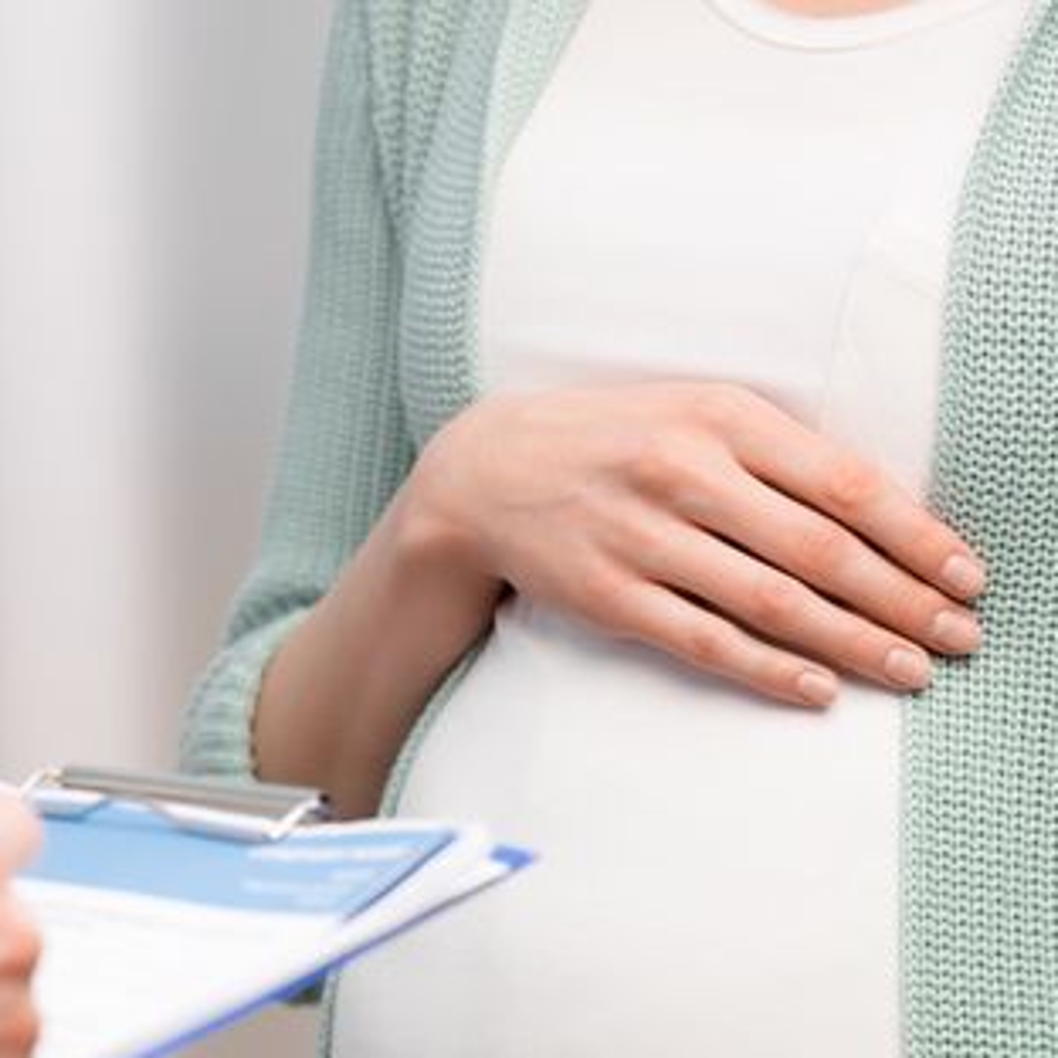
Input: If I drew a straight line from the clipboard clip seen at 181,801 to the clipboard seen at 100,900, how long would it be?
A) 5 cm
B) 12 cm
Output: A) 5 cm
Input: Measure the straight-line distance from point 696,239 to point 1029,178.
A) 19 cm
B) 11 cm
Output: B) 11 cm
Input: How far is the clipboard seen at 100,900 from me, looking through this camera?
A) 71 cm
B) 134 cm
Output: B) 134 cm
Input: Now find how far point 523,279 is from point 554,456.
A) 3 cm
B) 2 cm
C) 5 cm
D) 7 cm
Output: D) 7 cm
